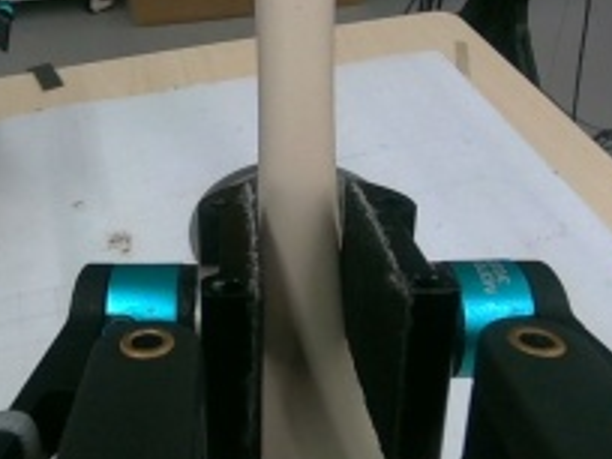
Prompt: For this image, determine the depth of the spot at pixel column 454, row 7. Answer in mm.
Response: 2095 mm

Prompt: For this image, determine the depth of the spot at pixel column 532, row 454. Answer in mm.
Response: 59 mm

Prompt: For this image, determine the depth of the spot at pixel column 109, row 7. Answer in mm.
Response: 1972 mm

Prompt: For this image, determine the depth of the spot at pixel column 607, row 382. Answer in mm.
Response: 66 mm

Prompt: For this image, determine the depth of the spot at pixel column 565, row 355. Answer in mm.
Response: 70 mm

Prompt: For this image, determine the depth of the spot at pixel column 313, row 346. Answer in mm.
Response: 104 mm

